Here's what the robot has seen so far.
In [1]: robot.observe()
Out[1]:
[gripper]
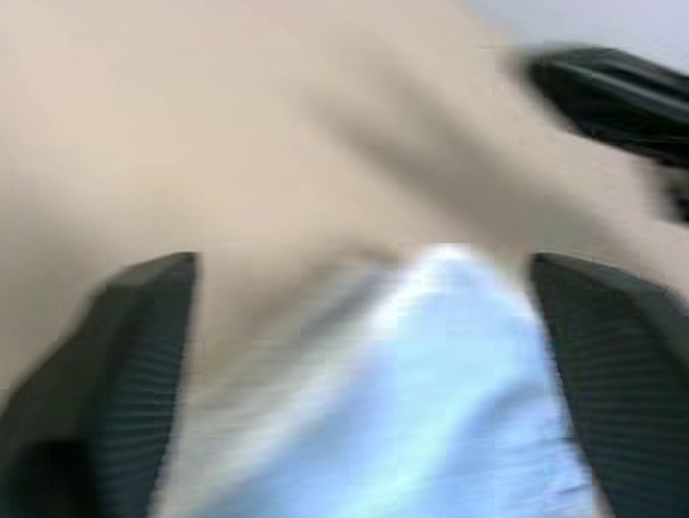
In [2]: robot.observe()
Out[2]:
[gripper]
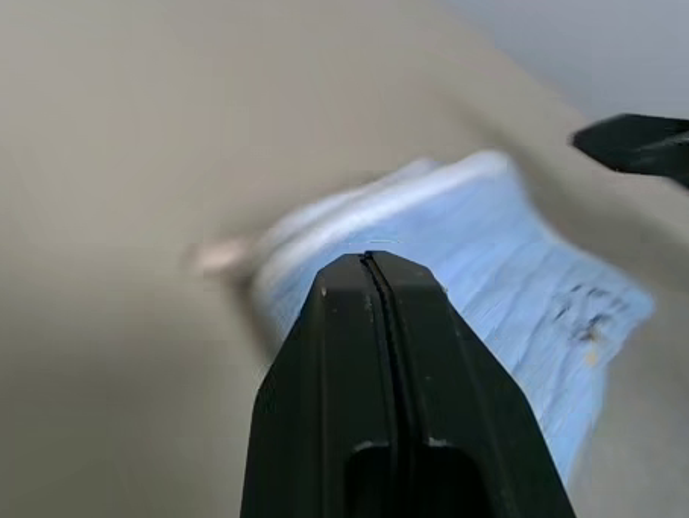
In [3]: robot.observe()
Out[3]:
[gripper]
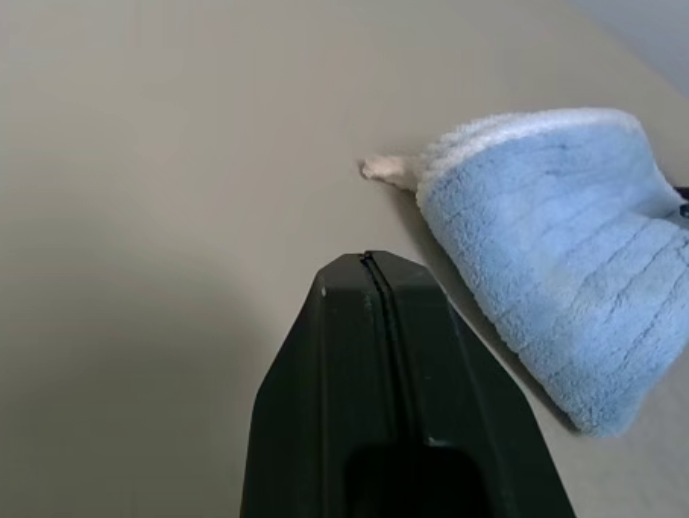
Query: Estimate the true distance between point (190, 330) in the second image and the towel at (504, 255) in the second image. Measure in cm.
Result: The actual distance between point (190, 330) in the second image and the towel at (504, 255) in the second image is close to 14.2 centimeters.
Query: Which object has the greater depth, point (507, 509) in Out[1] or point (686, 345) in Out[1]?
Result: Ranking point (507, 509) in Out[1] and point (686, 345) in Out[1] by depth, the farther comes out as point (507, 509) in Out[1].
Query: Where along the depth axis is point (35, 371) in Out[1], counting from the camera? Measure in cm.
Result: The depth at point (35, 371) in Out[1] is 6.5 centimeters.
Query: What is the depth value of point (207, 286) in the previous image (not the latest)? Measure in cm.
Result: From where the picture was taken, point (207, 286) in the previous image (not the latest) is about 17.8 centimeters away.
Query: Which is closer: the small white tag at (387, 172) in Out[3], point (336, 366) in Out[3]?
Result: Between the small white tag at (387, 172) in Out[3] and point (336, 366) in Out[3], the lens is nearest to point (336, 366) in Out[3].
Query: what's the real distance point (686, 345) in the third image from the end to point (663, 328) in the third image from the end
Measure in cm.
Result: The distance of point (686, 345) in the third image from the end from point (663, 328) in the third image from the end is about 0.3 centimeters.
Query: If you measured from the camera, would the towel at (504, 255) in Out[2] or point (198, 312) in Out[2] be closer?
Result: Of point (198, 312) in Out[2] and the towel at (504, 255) in Out[2], the one nearer the lens is point (198, 312) in Out[2].
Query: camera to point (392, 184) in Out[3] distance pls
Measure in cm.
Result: The z-distance from the camera to point (392, 184) in Out[3] is 22.8 centimeters.
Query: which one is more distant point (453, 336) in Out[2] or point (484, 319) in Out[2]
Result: Comparing how far point (453, 336) in Out[2] and point (484, 319) in Out[2] are from the camera, the farther is point (484, 319) in Out[2].
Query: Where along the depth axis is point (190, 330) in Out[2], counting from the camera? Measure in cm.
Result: Relative to the camera, point (190, 330) in Out[2] sits at a depth of 16.3 centimeters.
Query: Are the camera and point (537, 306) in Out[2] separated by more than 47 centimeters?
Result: No.
